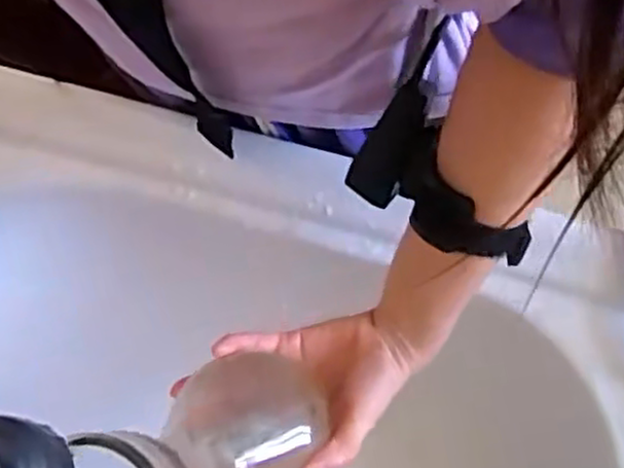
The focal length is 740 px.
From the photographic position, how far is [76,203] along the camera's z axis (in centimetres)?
59.7

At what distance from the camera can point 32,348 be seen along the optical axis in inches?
22.07

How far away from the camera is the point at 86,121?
0.581 meters

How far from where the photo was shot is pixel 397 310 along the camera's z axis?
423 millimetres

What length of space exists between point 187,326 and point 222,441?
0.204 metres

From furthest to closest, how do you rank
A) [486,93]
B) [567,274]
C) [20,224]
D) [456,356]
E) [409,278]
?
[20,224]
[456,356]
[567,274]
[409,278]
[486,93]

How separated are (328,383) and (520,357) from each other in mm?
137

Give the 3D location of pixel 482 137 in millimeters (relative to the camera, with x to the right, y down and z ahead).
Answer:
(82, -46, 343)

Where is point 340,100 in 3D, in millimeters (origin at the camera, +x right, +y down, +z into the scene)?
(20, -81, 455)

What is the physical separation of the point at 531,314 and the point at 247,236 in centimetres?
24.4

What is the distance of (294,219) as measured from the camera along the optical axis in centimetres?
51.1

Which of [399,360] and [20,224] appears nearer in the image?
[399,360]

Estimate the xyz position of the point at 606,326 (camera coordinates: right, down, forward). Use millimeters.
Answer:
(187, 59, 439)

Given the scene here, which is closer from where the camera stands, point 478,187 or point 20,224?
point 478,187

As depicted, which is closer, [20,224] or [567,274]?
[567,274]

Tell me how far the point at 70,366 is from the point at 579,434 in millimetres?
358

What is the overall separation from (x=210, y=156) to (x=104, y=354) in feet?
0.550

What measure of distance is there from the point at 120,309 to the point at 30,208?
0.313 ft

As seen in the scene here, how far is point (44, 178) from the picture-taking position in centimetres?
59.2

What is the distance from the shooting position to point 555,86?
295 millimetres

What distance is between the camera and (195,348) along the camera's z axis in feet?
1.945

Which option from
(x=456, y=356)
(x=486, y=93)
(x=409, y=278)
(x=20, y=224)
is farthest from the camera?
(x=20, y=224)

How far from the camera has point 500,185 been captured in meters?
0.334
